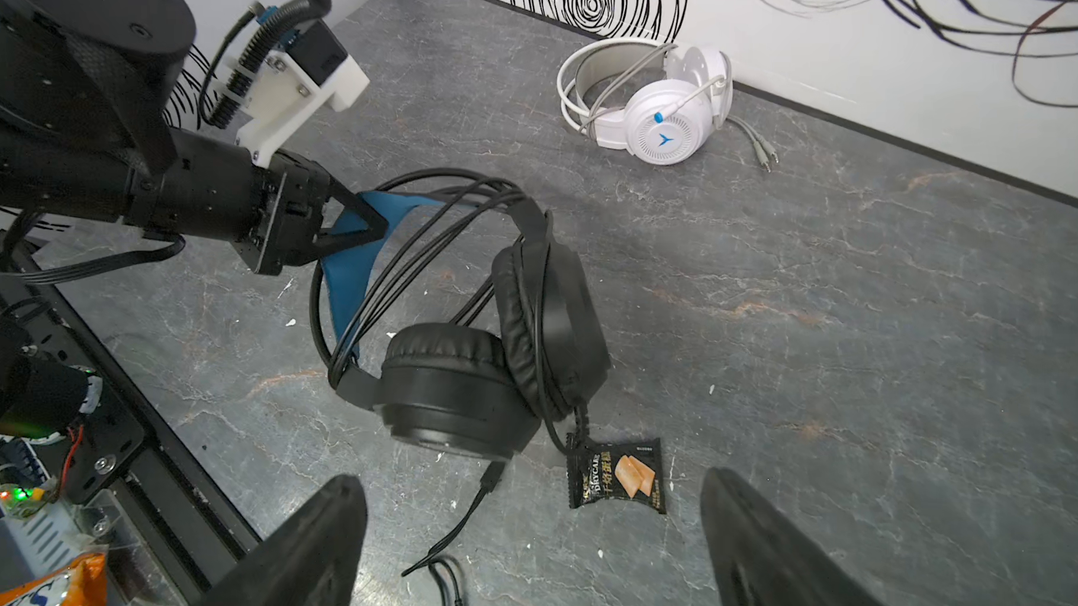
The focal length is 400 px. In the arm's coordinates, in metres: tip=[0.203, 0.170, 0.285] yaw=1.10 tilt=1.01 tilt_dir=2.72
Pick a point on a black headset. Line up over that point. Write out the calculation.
Black headset: pixel (467, 390)
Where the gripper would land: (552, 509)
Offset right in the image ≈ -0.038 m
Offset up in the image ≈ 0.048 m
Image right, in the arm's axes = (cos(yaw), sin(yaw)) = (cos(1.10), sin(1.10)) = (0.454, 0.891)
Image up, in the arm's axes = (-sin(yaw), cos(yaw)) = (-0.891, 0.454)
Move = offset right × image right + offset up × image up = -0.038 × (0.454, 0.891) + 0.048 × (-0.891, 0.454) = (-0.060, -0.012) m
New position = tip + move = (0.203, 0.170) + (-0.060, -0.012) = (0.143, 0.158) m
Distance to move = √((-0.060)² + (-0.012)²) = 0.061 m
Lined up already (within 0.02 m)? 0.061 ≥ 0.02, so no
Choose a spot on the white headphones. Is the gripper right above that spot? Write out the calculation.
White headphones: pixel (649, 136)
Where the gripper would land: (552, 509)
Offset right in the image ≈ 0.123 m
Offset up in the image ≈ 0.342 m
Image right, in the arm's axes = (cos(yaw), sin(yaw)) = (cos(1.10), sin(1.10)) = (0.454, 0.891)
Image up, in the arm's axes = (-sin(yaw), cos(yaw)) = (-0.891, 0.454)
Move = offset right × image right + offset up × image up = 0.123 × (0.454, 0.891) + 0.342 × (-0.891, 0.454) = (-0.249, 0.265) m
New position = tip + move = (0.203, 0.170) + (-0.249, 0.265) = (-0.046, 0.435) m
Distance to move = √((-0.249)² + 0.265²) = 0.364 m
Lined up (within 0.02 m)? 0.364 ≥ 0.02, so no
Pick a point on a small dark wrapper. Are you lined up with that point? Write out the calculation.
Small dark wrapper: pixel (594, 483)
Where the gripper would land: (552, 509)
Offset right in the image ≈ 0.035 m
Offset up in the image ≈ 0.017 m
Image right, in the arm's axes = (cos(yaw), sin(yaw)) = (cos(1.10), sin(1.10)) = (0.454, 0.891)
Image up, in the arm's axes = (-sin(yaw), cos(yaw)) = (-0.891, 0.454)
Move = offset right × image right + offset up × image up = 0.035 × (0.454, 0.891) + 0.017 × (-0.891, 0.454) = (0.001, 0.039) m
New position = tip + move = (0.203, 0.170) + (0.001, 0.039) = (0.204, 0.209) m
Distance to move = √(0.001² + 0.039²) = 0.039 m
Lined up (within 0.02 m)? 0.039 ≥ 0.02, so no
